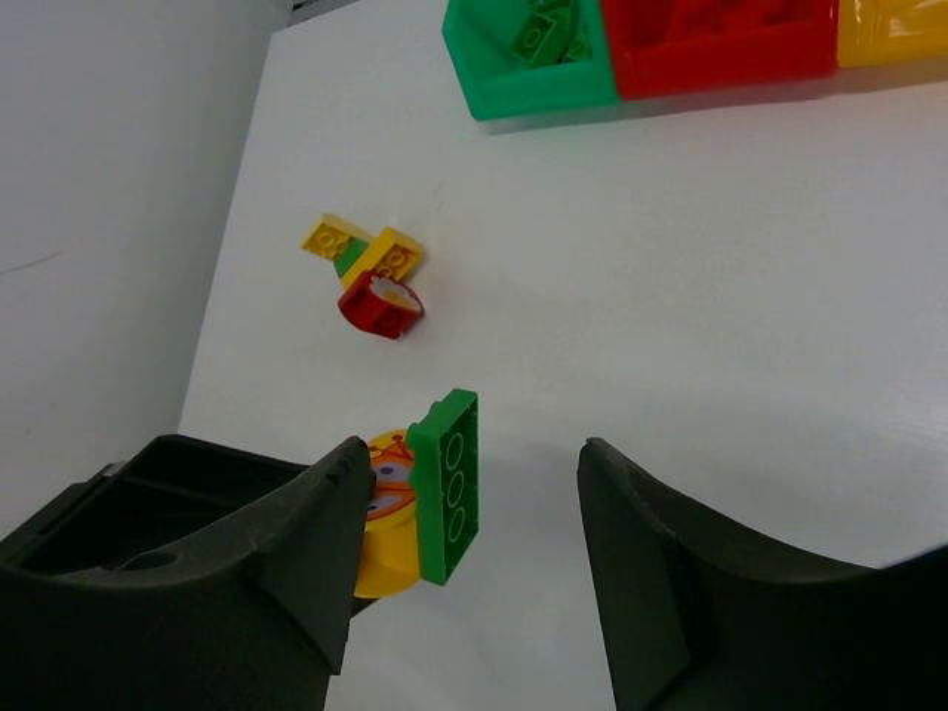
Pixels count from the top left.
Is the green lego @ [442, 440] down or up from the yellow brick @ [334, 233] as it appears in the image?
down
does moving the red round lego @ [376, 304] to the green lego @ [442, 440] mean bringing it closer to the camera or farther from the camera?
closer
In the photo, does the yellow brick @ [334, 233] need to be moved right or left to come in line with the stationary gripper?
right
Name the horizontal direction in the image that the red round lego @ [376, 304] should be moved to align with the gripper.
right
